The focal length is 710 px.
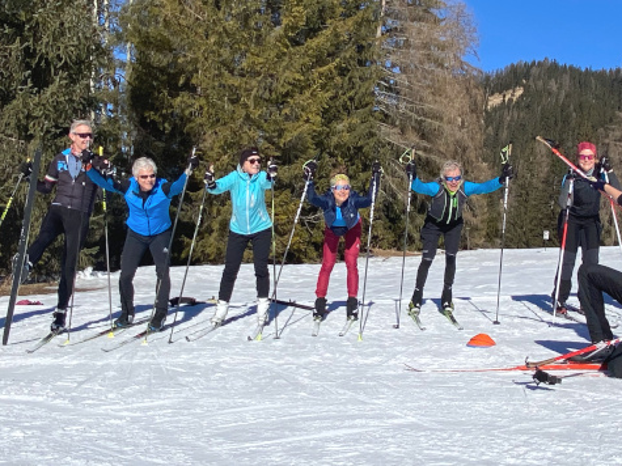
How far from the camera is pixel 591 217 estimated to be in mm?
7307

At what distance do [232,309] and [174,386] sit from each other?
3.64 meters

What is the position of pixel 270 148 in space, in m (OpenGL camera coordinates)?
(-1.02, 2.16, -18.21)

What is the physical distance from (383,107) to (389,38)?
226cm

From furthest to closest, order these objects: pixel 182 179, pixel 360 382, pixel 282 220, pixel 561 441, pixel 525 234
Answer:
pixel 525 234, pixel 282 220, pixel 182 179, pixel 360 382, pixel 561 441

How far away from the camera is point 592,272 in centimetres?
535

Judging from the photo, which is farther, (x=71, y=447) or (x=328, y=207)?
(x=328, y=207)

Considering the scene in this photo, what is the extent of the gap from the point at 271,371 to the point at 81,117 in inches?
378

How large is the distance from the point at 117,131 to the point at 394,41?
12.9 m

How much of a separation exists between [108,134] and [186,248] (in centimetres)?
580

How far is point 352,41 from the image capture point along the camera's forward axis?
71.8ft

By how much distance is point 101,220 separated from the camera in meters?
14.7

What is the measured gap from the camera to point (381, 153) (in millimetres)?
22279

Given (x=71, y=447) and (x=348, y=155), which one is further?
(x=348, y=155)

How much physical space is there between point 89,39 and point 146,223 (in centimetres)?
738

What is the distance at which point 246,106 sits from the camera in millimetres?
18025

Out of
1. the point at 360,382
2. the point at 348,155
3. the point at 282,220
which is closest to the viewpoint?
the point at 360,382

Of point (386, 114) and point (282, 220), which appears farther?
point (386, 114)

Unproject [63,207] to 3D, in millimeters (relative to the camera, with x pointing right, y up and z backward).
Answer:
(-2323, 241, -6888)

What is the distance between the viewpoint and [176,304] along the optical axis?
8589 mm

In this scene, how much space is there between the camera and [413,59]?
23.3m

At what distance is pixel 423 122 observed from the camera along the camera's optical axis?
2372cm

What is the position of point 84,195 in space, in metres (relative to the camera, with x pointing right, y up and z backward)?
(-2.14, 0.36, -6.92)
